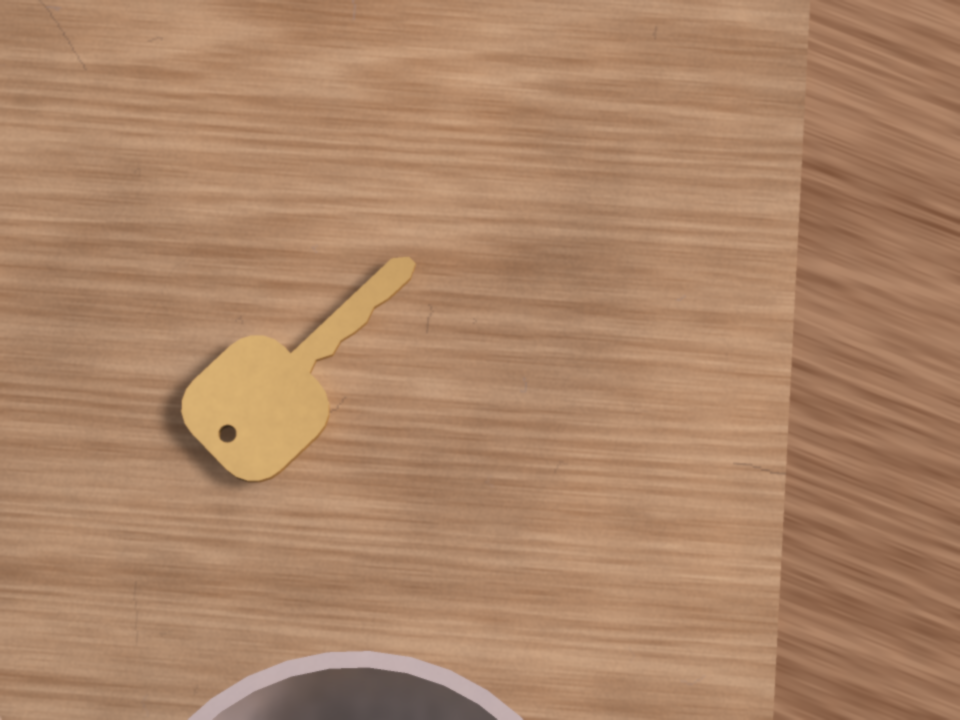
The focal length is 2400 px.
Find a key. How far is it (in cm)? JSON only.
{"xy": [278, 387], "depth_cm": 52.4}
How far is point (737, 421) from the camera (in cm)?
52.7
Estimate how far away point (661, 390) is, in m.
0.529
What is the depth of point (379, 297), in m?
0.528
